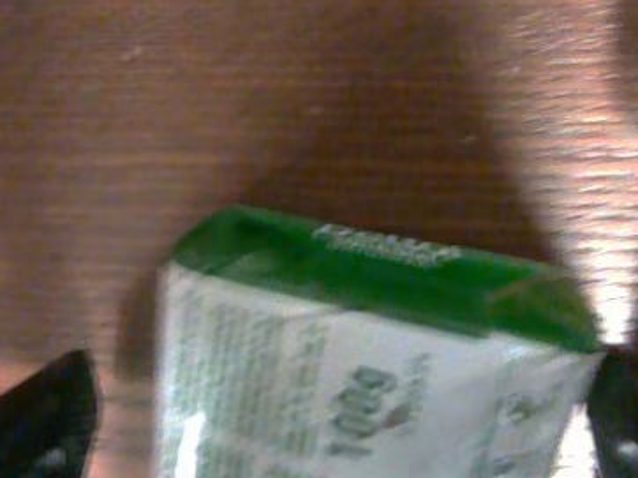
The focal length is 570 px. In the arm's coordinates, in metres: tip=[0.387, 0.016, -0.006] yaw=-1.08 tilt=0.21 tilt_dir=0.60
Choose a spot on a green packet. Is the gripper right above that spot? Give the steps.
Green packet: pixel (378, 358)
Where the gripper would land: (318, 382)
Error right in the image ≈ 0.008 m
Error up in the image ≈ 0.019 m
Image right, in the arm's axes = (cos(yaw), sin(yaw)) = (cos(-1.08), sin(-1.08)) = (0.471, -0.882)
Image up, in the arm's axes = (-sin(yaw), cos(yaw)) = (0.882, 0.471)
Move = error right × image right + error up × image up = 0.008 × (0.471, -0.882) + 0.019 × (0.882, 0.471) = (0.021, 0.002) m
Goal = tip + move = (0.387, 0.016) + (0.021, 0.002) = (0.408, 0.018) m
Length of the move = √(0.021² + 0.002²) = 0.021 m
Lined up (within 0.02 m)? 0.021 ≥ 0.02, so no
